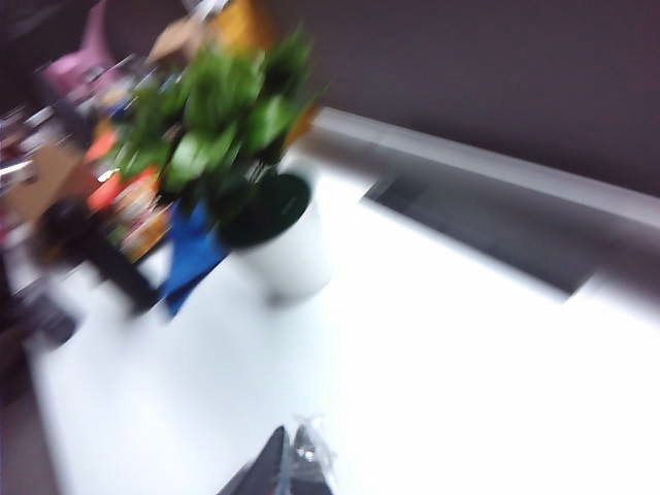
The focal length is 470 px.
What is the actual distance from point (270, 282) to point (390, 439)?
0.259m

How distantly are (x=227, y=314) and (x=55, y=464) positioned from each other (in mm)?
315

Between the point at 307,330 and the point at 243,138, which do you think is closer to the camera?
the point at 243,138

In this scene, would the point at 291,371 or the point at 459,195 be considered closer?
the point at 291,371

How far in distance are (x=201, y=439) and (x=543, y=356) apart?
0.418 metres

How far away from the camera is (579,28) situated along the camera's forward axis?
0.439 metres

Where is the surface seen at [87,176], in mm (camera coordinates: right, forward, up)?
(-537, 1017, 149)

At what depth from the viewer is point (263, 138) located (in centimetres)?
46.9

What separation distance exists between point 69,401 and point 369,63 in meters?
0.707

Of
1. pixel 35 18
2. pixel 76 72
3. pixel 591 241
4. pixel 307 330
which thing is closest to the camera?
pixel 591 241

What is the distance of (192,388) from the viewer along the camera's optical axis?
0.656 metres

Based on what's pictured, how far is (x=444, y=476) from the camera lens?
0.453m

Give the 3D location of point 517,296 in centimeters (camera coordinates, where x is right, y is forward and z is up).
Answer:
(21.2, 55.0, -5.9)

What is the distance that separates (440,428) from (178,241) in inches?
23.98

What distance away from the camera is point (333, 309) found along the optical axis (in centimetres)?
65.0

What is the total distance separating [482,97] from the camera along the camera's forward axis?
0.602m

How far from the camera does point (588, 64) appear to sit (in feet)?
1.502

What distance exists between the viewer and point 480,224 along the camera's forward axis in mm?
646

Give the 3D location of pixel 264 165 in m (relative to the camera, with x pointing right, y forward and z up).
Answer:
(-0.080, 0.528, 0.091)

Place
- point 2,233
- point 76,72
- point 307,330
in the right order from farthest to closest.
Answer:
point 76,72 → point 2,233 → point 307,330

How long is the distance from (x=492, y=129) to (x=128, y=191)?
715 millimetres

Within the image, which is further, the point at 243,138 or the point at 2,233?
the point at 2,233

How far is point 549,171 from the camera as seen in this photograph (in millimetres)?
603
